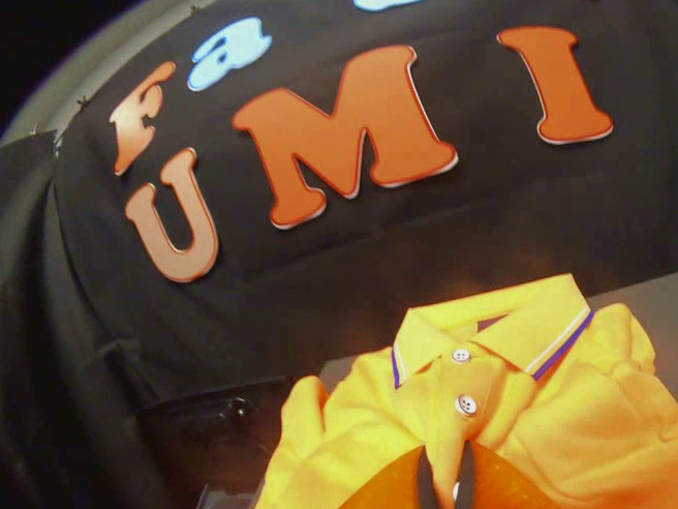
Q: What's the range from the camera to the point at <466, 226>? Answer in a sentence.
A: The point at <466, 226> sits about 0.610 m away.
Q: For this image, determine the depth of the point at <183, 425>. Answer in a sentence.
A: I'd estimate 0.416 m.
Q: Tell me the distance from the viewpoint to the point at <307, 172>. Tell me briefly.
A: Looks like 0.661 m.
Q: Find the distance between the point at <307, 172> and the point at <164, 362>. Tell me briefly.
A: Around 0.802 m, point to point.
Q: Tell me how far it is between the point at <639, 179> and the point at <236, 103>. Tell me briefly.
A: About 0.864 m, straight-line.
